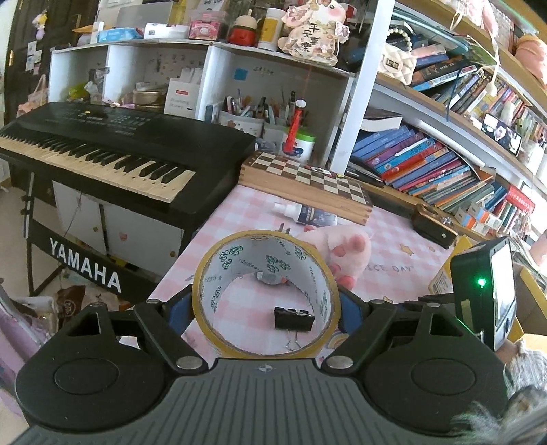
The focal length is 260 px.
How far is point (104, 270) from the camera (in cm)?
71.5
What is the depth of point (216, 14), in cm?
52.4
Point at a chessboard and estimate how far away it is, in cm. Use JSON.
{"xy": [321, 189], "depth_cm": 50.3}
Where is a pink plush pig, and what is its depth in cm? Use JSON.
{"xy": [344, 246], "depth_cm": 31.7}
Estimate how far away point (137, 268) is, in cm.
109.0
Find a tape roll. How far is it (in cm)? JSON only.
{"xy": [240, 254], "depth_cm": 15.7}
